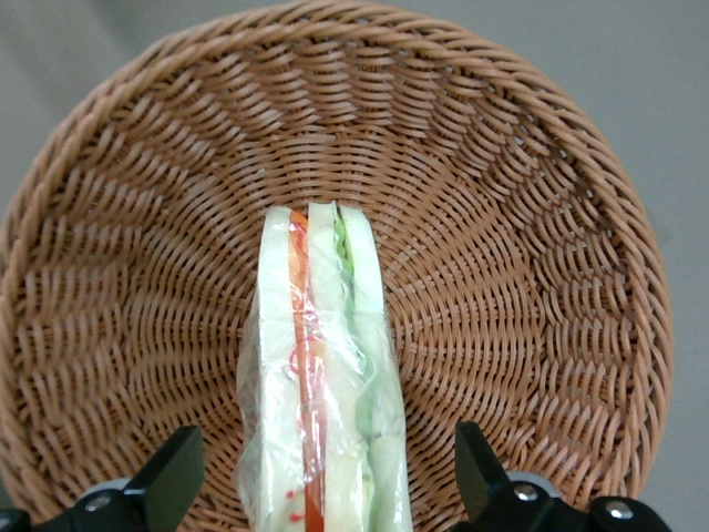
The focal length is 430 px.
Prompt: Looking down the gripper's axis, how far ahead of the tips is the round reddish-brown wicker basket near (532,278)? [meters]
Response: 0.067 meters

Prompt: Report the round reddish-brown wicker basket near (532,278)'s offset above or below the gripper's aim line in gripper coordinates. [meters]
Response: 0.039 meters up

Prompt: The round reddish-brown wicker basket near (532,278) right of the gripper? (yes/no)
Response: yes

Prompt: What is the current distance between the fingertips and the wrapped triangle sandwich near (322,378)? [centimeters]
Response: 2.6 centimeters

